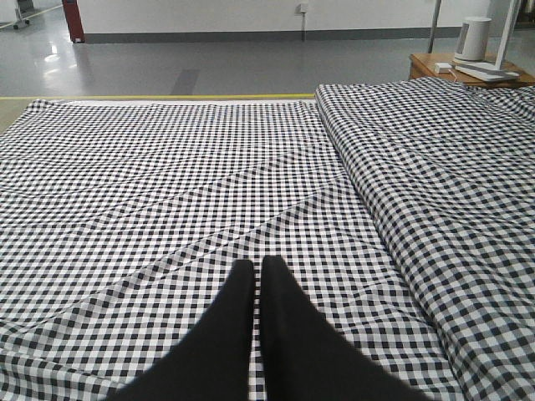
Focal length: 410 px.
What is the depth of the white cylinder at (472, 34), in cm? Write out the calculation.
Physical size ≈ 18.6 cm
Edges: (468, 60), (476, 17)
Size in the image = sqrt((476 - 468)^2 + (60 - 17)^2) = 44 px
Depth = focal length * physical size / size in the image = 410 * 18.6 / 44 = 173.3 cm
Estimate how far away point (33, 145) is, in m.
1.260
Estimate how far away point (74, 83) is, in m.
3.588
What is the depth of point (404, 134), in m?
1.076
